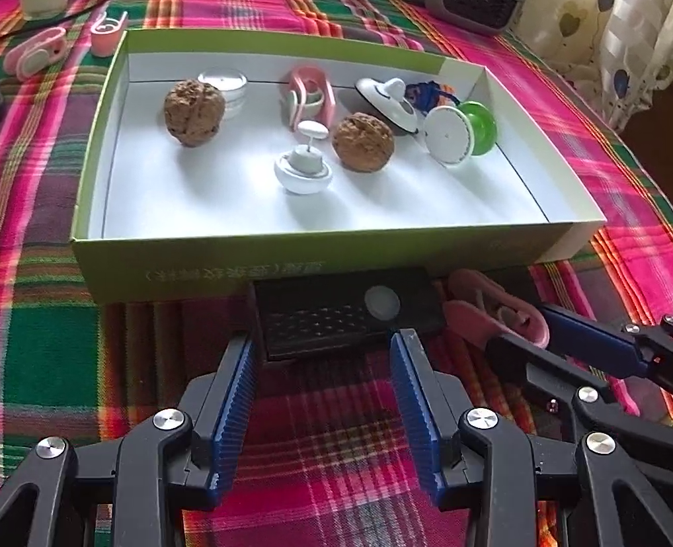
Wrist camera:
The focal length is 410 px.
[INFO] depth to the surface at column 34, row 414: 0.100 metres
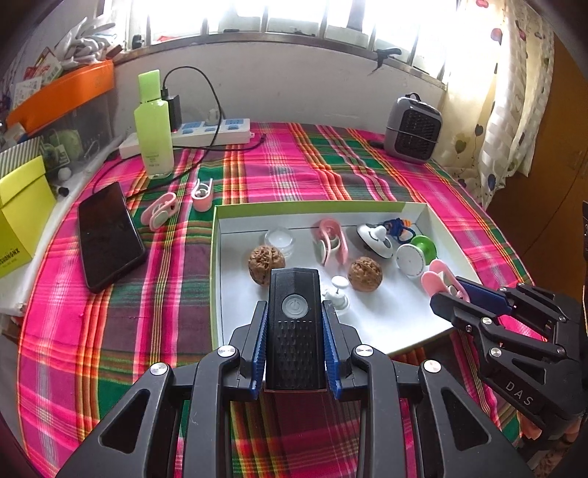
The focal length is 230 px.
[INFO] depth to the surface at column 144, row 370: 0.123 metres
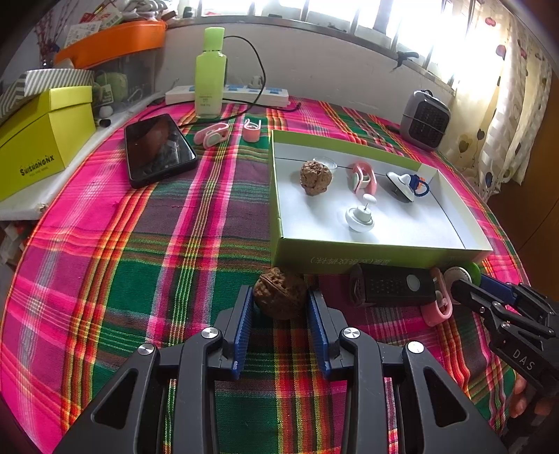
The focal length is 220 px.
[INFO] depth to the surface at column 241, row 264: 0.141 metres
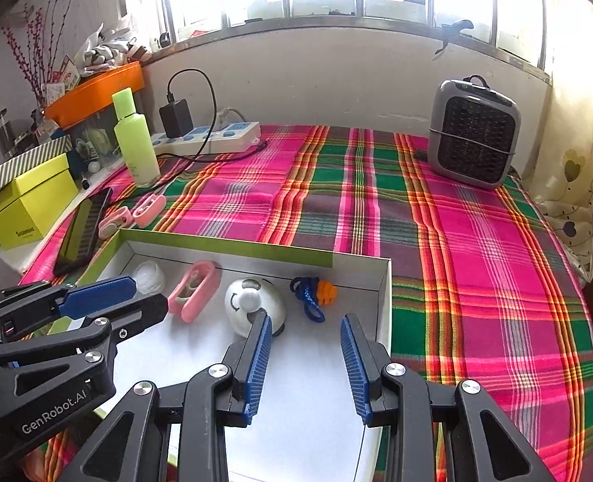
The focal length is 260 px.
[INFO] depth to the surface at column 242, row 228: 0.240 metres
